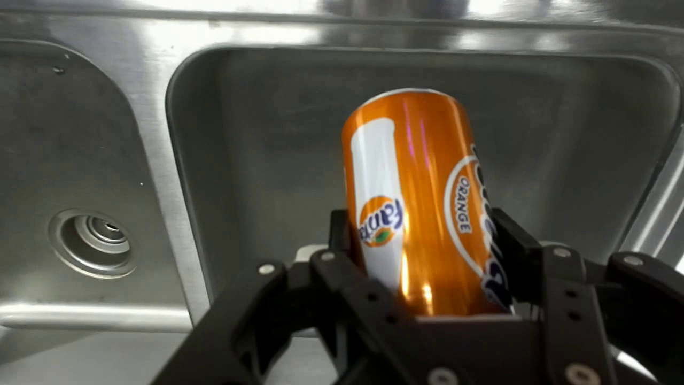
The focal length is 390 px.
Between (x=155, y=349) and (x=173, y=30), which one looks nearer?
(x=173, y=30)

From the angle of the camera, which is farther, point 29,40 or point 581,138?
point 581,138

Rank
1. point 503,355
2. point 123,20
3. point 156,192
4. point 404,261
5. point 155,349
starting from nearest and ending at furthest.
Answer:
1. point 503,355
2. point 404,261
3. point 123,20
4. point 156,192
5. point 155,349

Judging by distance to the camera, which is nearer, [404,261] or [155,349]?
[404,261]

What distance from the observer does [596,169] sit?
345 millimetres

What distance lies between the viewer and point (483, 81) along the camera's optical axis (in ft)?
1.227

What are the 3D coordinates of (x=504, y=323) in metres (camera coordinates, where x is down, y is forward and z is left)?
(0.033, 0.094, -0.038)

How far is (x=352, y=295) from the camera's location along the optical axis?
0.317ft

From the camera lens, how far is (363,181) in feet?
0.492

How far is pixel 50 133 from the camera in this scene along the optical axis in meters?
0.421

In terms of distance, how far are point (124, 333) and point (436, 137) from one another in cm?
56.4

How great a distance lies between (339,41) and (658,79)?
21.7 centimetres

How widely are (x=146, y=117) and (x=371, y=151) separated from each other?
19.5 cm

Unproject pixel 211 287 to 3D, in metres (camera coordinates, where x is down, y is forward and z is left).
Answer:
(0.095, 0.371, 0.127)

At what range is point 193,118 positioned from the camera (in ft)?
1.018

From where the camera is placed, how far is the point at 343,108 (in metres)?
0.395

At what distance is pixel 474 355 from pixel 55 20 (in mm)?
293

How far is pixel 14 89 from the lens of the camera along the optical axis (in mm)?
392

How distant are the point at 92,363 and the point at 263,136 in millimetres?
387

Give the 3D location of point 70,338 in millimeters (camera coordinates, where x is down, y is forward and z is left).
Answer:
(206, 532, 376)

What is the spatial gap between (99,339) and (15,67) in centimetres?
35.8

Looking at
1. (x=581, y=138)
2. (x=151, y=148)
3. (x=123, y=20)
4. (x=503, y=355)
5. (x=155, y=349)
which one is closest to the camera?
(x=503, y=355)

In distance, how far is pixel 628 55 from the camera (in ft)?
0.803
